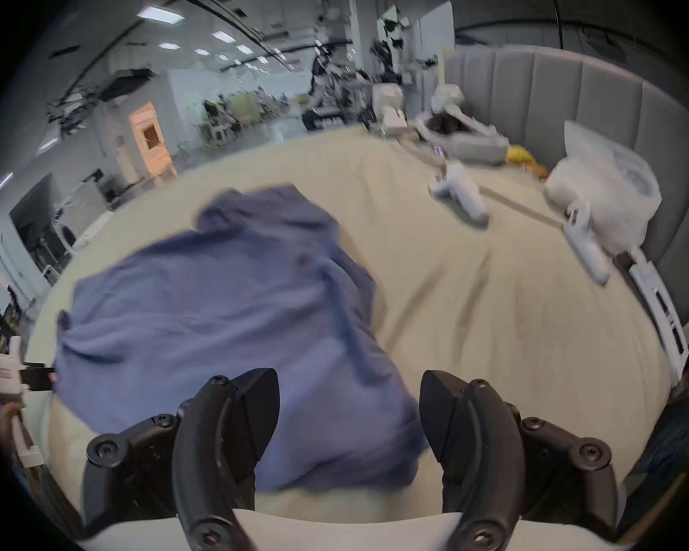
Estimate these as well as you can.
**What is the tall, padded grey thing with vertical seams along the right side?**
It looks like an upholstered headboard.

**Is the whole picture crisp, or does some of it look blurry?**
Some of it looks blurry.

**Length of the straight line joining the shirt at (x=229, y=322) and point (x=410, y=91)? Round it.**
412 centimeters

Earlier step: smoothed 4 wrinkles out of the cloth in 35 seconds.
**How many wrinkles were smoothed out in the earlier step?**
In the earlier step, 4 wrinkles were smoothed out.

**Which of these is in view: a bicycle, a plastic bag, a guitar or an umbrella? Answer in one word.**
Bag

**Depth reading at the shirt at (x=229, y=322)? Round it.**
20 centimeters

